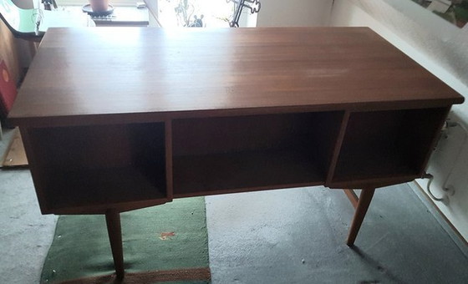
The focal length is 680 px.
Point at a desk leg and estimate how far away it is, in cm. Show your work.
Position in the image: (115, 240)
Edge pixels: (111, 209), (120, 278)
Apparent size = sqrt((120 - 111)^2 + (278 - 209)^2) = 70 px
Real size ≈ 23.5 cm
Distance = focal length * real size / apparent size = 680 * 23.5 / 70 = 228.3 cm
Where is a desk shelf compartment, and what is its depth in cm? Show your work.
Position in the image: (252, 152)
Edge pixels: (174, 160), (334, 140)
Apparent size = sqrt((334 - 174)^2 + (160 - 140)^2) = 161 px
Real size ≈ 55.5 cm
Distance = focal length * real size / apparent size = 680 * 55.5 / 161 = 234.4 cm
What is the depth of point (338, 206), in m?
2.841
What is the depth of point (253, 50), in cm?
235.5
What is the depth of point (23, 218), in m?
2.650
